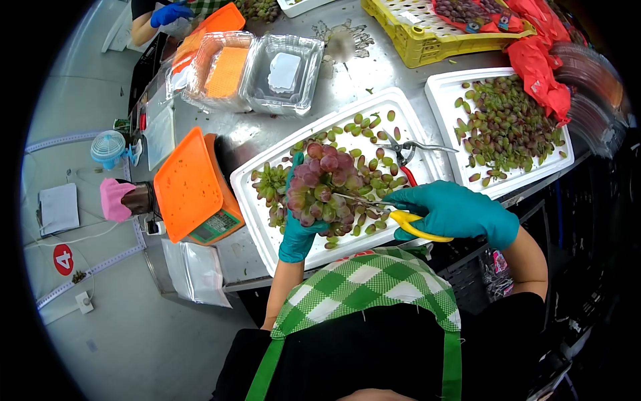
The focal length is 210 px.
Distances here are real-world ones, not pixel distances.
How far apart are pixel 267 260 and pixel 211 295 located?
38.8 cm

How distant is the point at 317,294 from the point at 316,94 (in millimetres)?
445

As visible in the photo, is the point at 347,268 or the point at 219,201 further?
the point at 219,201

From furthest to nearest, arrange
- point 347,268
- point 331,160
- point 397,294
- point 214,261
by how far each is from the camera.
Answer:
point 214,261 → point 347,268 → point 331,160 → point 397,294

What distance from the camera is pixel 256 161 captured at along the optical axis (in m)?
0.463

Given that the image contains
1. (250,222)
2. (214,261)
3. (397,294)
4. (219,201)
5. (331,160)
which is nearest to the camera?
(397,294)

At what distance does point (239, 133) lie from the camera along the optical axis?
517 millimetres

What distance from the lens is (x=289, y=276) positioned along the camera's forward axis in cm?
34.1

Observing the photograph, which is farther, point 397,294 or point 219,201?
point 219,201

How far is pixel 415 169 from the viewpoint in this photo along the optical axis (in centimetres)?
42.3

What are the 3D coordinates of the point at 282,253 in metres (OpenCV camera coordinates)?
(-0.088, 0.081, 0.337)

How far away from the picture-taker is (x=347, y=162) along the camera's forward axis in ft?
0.744

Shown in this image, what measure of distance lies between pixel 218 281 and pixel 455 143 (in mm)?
813

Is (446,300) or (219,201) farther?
(219,201)

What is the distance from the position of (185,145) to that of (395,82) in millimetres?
572

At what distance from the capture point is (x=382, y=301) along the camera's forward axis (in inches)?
6.42

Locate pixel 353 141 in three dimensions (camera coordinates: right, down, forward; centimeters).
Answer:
(4.2, -14.3, 44.0)

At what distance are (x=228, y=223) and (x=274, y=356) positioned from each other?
43.3cm

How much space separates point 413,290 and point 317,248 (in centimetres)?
34.2

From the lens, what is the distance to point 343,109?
0.401 m

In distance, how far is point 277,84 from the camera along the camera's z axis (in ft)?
1.244

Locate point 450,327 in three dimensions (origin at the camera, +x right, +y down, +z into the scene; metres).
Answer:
(0.110, 0.116, 0.146)

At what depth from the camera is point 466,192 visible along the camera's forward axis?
183 mm
